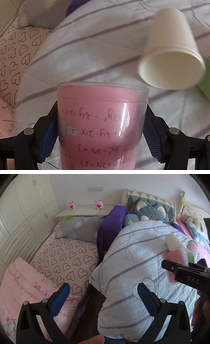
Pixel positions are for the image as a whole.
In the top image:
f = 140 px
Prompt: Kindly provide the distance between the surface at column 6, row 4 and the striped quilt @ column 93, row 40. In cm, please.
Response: 176.5 centimetres

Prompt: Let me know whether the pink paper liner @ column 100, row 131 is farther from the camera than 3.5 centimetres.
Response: Yes

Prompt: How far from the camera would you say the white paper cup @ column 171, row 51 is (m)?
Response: 0.112 metres

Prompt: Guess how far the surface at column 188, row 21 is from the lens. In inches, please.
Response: 7.9 inches

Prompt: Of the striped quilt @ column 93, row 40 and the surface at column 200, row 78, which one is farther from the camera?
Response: The striped quilt @ column 93, row 40

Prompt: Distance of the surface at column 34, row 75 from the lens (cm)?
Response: 21.0 centimetres

